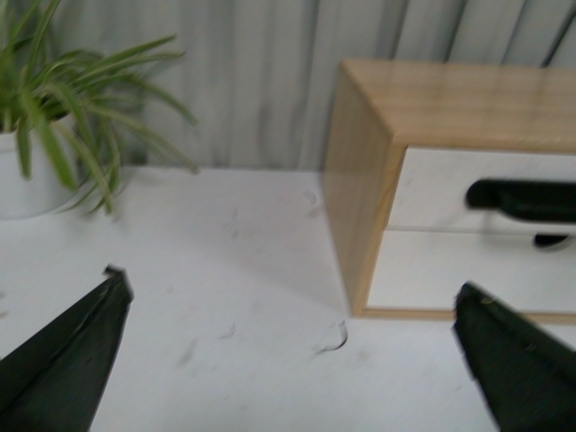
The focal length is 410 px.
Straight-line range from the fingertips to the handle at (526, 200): 30.8 cm.
